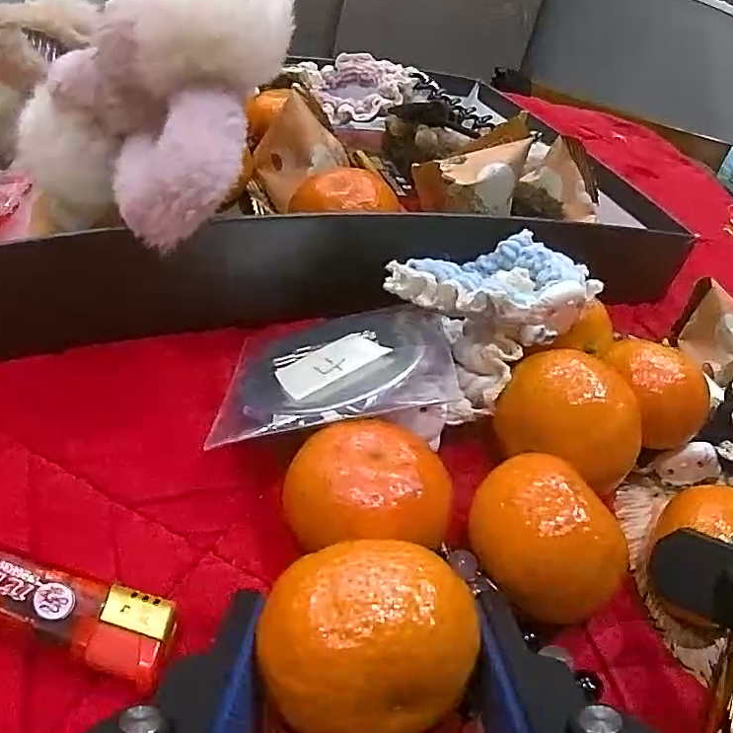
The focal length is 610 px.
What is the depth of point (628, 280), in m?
0.245
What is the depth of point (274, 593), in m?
0.105
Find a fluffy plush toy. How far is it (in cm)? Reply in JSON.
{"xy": [158, 89], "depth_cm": 13.4}
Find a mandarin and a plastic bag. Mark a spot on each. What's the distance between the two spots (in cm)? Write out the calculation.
Mandarin: pixel (367, 641), depth ≈ 9.4 cm
Plastic bag: pixel (335, 375), depth ≈ 14.9 cm
Gap across the image ≈ 5.0 cm
Depth gap = 14.9 - 9.4 = 5.5 cm
Straight-line distance = √(gap across the image² + depth gap²) = √(5.0² + 5.5²) = 7.4 cm
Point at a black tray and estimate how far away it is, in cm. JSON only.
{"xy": [266, 276], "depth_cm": 17.5}
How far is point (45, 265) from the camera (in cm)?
14.1
